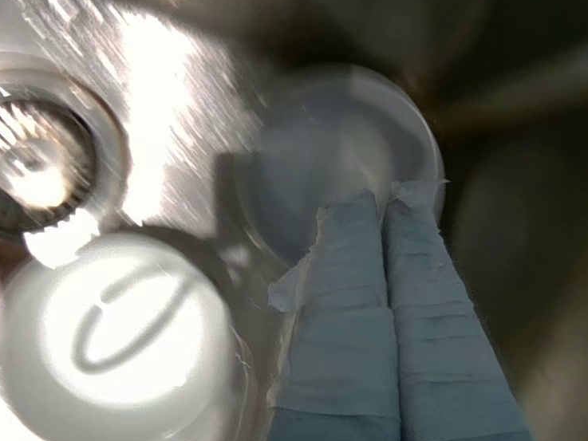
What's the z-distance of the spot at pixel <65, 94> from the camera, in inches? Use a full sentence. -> The estimated depth of the spot at pixel <65, 94> from the camera is 12.5 inches.
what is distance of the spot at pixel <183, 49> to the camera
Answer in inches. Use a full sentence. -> The spot at pixel <183, 49> is at a depth of 13.1 inches.
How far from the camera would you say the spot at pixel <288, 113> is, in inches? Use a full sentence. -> The spot at pixel <288, 113> lies at roughly 13.5 inches from the camera.
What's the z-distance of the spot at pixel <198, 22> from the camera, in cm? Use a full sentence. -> The z-distance from the camera to the spot at pixel <198, 22> is 32.6 centimetres.
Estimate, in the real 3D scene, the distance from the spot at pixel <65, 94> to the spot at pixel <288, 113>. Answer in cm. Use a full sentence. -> The actual distance between the spot at pixel <65, 94> and the spot at pixel <288, 113> is close to 13.5 centimetres.
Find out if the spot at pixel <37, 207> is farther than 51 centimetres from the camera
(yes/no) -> no
